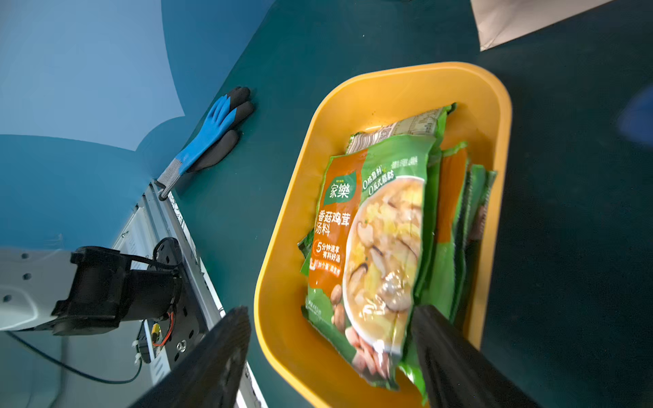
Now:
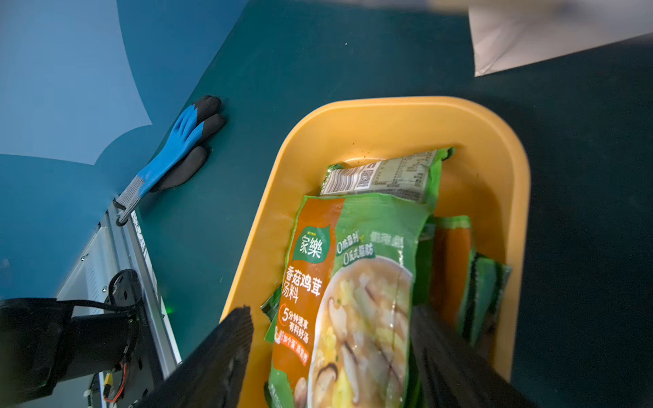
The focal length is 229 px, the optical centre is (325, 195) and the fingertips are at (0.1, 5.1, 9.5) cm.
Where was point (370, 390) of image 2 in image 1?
[394, 266]
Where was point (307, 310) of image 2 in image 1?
[338, 239]
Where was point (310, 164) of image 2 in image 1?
[336, 132]
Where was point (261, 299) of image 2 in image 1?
[297, 239]
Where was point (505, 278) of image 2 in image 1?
[492, 180]
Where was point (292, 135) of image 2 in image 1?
[323, 105]
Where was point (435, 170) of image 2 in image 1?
[441, 120]
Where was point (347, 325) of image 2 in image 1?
[373, 235]
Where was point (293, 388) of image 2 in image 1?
[329, 295]
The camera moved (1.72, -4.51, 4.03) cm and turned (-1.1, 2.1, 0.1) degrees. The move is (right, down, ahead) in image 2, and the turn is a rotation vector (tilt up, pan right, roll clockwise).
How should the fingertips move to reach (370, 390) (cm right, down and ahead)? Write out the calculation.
Same point in image 1: (394, 266)
Lens distortion: small
Without the rotation = (394, 266) rotated by (1.1, -2.1, -0.1) degrees = (385, 260)
Disparity in y = 260 − 390 = -130 px
Pixels from centre = 260 − 195 = 65 px
Depth = (focal length × move down − pixels from centre × move ahead) ÷ disparity = (229 × (-4.51) − 65 × 4.03) ÷ (-130) = (-1032.79 − 261.95) ÷ (-130) = -1294.74 ÷ (-130) = 10.0 cm
Right of the camera ≈ 1.9 cm
Down from the camera ≈ 8.0 cm
Offset = (right, down, depth) − fingertips = (1.9, 8.0, 10.0) − (0.1, 5.1, 9.5) = (1.8, 2.9, 0.5) cm
Between the fingers? no
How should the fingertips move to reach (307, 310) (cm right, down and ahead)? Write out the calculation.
Same point in image 1: (338, 239)
Lens distortion: small
Without the rotation = (338, 239) rotated by (1.1, -2.1, -0.1) degrees = (330, 234)
Disparity in y = 234 − 310 = -76 px
Pixels from centre = 234 − 195 = 39 px
Depth = (focal length × move down − pixels from centre × move ahead) ÷ disparity = (229 × (-4.51) − 39 × 4.03) ÷ (-76) = (-1032.79 − 157.17) ÷ (-76) = -1189.96 ÷ (-76) = 15.7 cm
Right of the camera ≈ -1.2 cm
Down from the camera ≈ 7.4 cm
Offset = (right, down, depth) − fingertips = (-1.2, 7.4, 15.7) − (0.1, 5.1, 9.5) = (-1.3, 2.3, 6.2) cm
Between the fingers? no
